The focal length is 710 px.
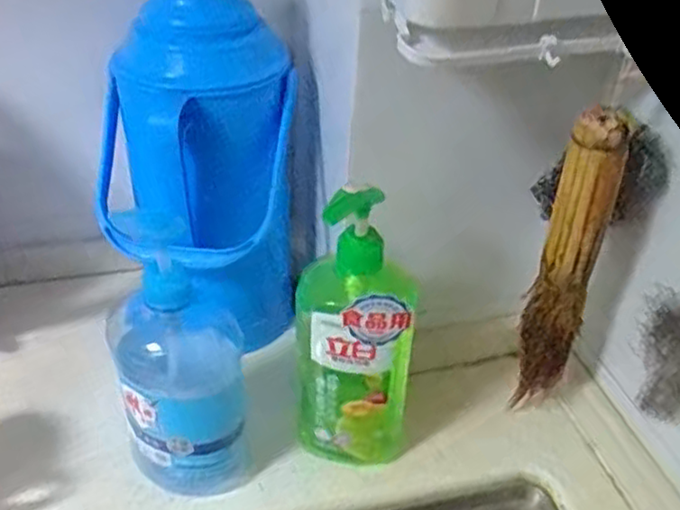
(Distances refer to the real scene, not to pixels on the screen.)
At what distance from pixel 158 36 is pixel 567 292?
39.2 cm

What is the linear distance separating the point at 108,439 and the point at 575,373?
1.439 ft

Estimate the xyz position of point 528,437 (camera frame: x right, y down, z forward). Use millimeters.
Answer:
(174, 169, 659)

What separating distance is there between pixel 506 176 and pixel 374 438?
0.928ft

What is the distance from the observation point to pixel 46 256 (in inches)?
32.61

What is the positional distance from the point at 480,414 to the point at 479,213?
19.7 centimetres

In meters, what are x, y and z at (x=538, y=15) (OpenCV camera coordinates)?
(0.126, -0.152, 0.450)

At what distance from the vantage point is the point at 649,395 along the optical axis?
19.10 inches

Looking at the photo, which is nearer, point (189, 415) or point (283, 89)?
point (189, 415)

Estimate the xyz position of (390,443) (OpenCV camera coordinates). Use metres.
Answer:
(0.045, 0.166, 0.626)

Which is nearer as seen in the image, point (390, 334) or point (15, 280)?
point (390, 334)

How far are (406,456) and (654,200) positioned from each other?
305mm

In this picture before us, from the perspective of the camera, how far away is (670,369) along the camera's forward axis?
1.573 ft

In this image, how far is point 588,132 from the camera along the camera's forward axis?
481 mm

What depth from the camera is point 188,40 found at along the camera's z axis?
58.9cm

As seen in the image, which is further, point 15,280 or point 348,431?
point 15,280

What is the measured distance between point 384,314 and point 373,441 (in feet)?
0.452

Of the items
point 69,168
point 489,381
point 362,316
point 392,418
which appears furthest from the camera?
point 69,168

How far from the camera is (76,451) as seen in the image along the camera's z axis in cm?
63.1

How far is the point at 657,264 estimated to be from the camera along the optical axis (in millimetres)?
589

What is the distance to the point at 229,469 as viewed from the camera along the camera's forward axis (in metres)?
0.598

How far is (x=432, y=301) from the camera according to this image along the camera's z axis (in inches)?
29.20

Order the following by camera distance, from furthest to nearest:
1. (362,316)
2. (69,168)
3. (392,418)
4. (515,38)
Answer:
(69,168)
(392,418)
(362,316)
(515,38)
